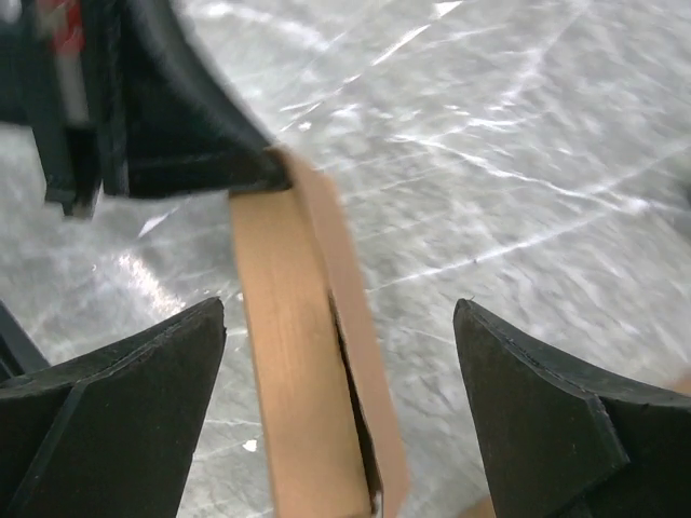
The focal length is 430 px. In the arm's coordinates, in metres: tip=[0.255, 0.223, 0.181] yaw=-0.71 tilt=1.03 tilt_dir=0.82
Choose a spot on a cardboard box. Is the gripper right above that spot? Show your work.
Cardboard box: at (332, 436)
Going straight down, the gripper lands at: (334, 312)
Offset right in the image ≈ -0.001 m
Offset up in the image ≈ -0.057 m
Image right, in the arm's axes = (cos(yaw), sin(yaw)) = (cos(-0.71), sin(-0.71)) = (0.758, -0.652)
Image up, in the arm's axes = (-sin(yaw), cos(yaw)) = (0.652, 0.758)
Move = offset right × image right + offset up × image up = -0.001 × (0.758, -0.652) + (-0.057) × (0.652, 0.758) = (-0.038, -0.043) m
Target = tip + move = (0.255, 0.223) + (-0.038, -0.043) = (0.217, 0.180) m
Length of the move = √((-0.038)² + (-0.043)²) = 0.057 m
Lined up (within 0.02 m)? 0.057 ≥ 0.02, so no
